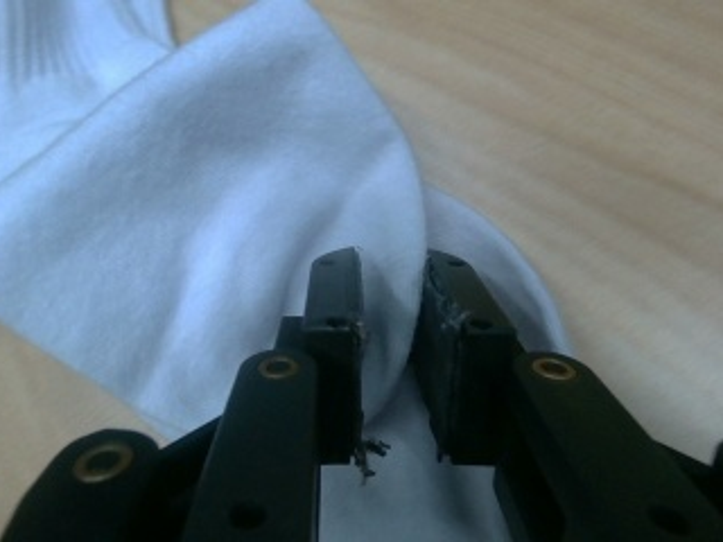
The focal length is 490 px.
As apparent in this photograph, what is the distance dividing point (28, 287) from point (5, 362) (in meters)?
0.031

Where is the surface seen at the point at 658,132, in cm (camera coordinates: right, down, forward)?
(7.3, -3.4, 12.4)

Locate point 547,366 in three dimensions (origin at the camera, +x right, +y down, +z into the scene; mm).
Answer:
(27, 14, 71)

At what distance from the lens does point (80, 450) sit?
5.6cm

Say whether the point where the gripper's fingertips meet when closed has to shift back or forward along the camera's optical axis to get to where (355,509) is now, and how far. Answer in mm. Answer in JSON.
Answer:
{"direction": "back", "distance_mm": 27}

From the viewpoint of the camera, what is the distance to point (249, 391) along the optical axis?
64mm

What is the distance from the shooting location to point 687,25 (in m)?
0.132

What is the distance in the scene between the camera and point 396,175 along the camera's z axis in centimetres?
10.4

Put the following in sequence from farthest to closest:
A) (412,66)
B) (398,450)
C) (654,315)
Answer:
1. (412,66)
2. (654,315)
3. (398,450)

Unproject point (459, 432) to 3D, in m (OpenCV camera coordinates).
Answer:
(0.015, 0.025, 0.076)

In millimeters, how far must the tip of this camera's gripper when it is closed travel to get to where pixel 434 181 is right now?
33

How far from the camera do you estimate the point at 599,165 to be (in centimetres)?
12.2

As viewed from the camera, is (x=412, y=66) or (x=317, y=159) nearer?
(x=317, y=159)

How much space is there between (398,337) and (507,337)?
2.5 cm

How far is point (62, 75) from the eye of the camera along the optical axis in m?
0.141

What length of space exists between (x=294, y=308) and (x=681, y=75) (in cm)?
11.4

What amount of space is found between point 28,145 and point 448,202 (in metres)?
0.112

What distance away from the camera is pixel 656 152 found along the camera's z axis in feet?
0.400

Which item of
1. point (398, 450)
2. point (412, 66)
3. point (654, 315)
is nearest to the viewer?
point (398, 450)

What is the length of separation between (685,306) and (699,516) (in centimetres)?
7.7

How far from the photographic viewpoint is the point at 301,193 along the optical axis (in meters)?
0.110

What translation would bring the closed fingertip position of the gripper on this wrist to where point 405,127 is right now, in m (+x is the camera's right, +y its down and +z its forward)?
(0.008, -0.043, 0.013)

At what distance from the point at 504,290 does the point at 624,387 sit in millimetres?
35

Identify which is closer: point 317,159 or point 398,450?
point 398,450

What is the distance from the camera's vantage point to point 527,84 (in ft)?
0.430

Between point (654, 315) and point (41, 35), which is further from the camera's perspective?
point (41, 35)

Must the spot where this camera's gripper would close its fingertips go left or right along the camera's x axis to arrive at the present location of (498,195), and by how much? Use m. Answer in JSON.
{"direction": "right", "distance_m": 0.030}
